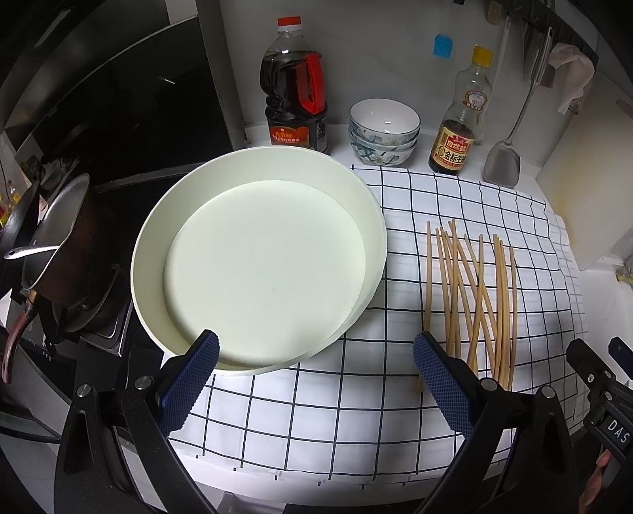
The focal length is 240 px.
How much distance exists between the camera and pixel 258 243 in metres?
0.297

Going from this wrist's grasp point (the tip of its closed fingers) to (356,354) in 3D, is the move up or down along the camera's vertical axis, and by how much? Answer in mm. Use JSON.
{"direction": "down", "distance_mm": 64}

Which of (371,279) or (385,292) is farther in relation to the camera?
(385,292)

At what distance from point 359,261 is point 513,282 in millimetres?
254

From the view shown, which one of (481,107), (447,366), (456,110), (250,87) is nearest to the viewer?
(447,366)

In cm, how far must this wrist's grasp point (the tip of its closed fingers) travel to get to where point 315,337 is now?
11.7

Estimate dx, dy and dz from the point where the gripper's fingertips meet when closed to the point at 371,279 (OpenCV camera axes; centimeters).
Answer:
(5.3, -2.0, 9.8)

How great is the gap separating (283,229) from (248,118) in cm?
28.9

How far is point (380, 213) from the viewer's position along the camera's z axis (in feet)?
0.792

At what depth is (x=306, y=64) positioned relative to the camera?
0.798 ft

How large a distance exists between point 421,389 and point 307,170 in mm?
314

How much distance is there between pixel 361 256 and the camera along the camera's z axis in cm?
28.6

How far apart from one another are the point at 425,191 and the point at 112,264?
48.6 cm

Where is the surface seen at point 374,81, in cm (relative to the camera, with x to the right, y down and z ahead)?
(10.3, -32.4, 33.2)

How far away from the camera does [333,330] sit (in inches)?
9.61

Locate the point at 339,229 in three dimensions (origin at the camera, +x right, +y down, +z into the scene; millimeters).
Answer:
(29, -44, 305)

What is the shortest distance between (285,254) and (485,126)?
0.473m

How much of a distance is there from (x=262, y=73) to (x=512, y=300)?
1.617 ft

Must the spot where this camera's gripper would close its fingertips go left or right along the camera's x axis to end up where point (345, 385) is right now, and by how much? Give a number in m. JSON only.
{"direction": "right", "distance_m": 0.031}

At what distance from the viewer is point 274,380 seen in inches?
9.38

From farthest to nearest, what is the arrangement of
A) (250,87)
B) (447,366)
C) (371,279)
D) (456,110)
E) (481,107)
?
(250,87) → (456,110) → (481,107) → (371,279) → (447,366)

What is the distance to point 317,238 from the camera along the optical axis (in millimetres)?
299

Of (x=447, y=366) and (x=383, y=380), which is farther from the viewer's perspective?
(x=383, y=380)

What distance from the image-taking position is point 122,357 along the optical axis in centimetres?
24.5

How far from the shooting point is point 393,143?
322 mm

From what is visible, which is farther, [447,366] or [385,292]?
[385,292]

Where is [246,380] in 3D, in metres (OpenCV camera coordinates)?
(-0.077, 0.127, 0.237)
